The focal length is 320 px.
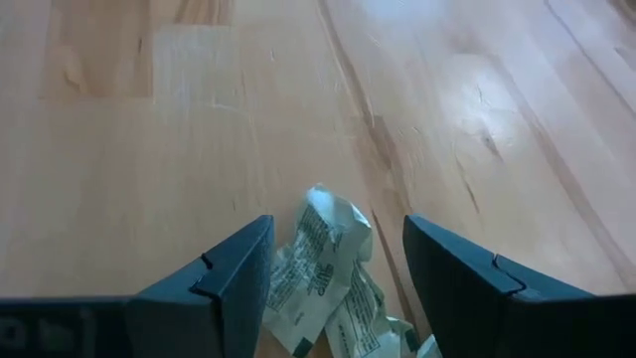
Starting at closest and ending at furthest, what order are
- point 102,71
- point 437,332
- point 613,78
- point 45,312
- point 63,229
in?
1. point 45,312
2. point 437,332
3. point 63,229
4. point 102,71
5. point 613,78

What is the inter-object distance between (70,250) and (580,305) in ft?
0.45

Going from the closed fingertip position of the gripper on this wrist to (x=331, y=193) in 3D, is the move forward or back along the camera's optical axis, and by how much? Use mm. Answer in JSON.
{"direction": "forward", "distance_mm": 23}

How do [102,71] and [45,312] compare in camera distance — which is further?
[102,71]

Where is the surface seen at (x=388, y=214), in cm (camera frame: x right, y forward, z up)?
(3.2, 14.3, -1.6)

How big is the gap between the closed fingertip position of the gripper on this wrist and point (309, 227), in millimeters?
20

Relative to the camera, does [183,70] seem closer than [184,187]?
No

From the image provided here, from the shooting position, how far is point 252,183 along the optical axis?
13.5 centimetres

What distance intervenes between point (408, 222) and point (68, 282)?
0.11 metres

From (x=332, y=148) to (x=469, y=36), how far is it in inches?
5.88

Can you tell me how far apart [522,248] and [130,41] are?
0.21 meters

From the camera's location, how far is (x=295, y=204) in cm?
13.5

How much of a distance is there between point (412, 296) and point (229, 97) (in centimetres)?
11.9

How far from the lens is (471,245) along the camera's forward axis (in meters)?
0.09

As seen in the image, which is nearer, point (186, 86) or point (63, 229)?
point (63, 229)

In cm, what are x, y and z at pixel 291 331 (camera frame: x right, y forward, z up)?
(-0.8, 11.0, -5.2)

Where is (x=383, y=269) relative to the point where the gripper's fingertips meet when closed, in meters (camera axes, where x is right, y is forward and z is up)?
(0.017, 0.022, -0.019)

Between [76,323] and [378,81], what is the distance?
0.570 ft

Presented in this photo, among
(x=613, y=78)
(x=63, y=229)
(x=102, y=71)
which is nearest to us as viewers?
(x=63, y=229)

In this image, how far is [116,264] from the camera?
0.11m

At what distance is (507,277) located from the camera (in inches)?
2.63

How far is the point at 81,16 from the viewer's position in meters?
0.15

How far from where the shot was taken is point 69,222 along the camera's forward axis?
11.2 centimetres

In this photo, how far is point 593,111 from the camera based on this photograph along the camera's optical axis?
0.712ft

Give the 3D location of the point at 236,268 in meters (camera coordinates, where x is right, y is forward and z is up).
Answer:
(-0.017, 0.068, -0.019)

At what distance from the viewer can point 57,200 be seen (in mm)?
114

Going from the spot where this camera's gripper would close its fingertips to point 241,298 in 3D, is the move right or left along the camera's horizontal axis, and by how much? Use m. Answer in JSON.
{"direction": "left", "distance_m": 0.027}
